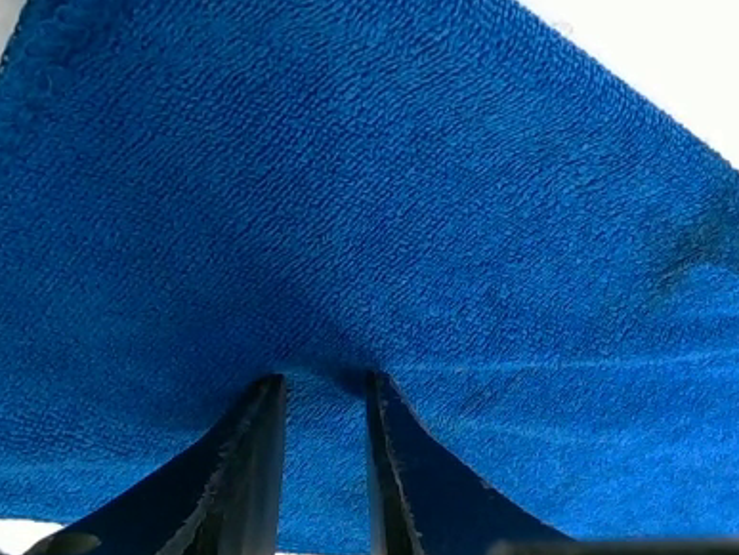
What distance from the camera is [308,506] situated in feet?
0.61

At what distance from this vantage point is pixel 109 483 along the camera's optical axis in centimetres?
15.5

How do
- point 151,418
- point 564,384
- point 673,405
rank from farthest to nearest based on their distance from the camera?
point 673,405
point 564,384
point 151,418

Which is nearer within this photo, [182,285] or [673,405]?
[182,285]

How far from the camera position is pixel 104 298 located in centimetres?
12.3

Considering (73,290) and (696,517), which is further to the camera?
(696,517)

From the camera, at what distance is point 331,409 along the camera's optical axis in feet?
0.52

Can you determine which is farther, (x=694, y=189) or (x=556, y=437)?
(x=556, y=437)

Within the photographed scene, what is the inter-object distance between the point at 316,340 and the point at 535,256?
0.04m

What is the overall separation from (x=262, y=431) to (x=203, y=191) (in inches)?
1.61

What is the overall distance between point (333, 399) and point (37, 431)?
0.188 feet

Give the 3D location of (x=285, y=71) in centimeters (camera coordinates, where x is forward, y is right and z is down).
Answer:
(10.2, -1.2, -2.8)

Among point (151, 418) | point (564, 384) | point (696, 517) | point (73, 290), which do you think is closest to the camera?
point (73, 290)

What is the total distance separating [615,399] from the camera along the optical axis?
18.5cm

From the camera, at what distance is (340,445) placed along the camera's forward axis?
17.0 cm

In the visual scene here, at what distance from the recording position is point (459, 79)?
10.9 centimetres

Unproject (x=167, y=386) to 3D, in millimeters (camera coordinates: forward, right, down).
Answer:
(141, -38, 20)

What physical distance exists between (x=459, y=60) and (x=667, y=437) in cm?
14.6

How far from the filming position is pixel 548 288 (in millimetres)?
146

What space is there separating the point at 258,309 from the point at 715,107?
0.09 metres

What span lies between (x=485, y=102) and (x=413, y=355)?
0.06m

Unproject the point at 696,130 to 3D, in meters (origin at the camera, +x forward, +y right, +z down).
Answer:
(0.130, 0.058, -0.026)

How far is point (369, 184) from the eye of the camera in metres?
0.12
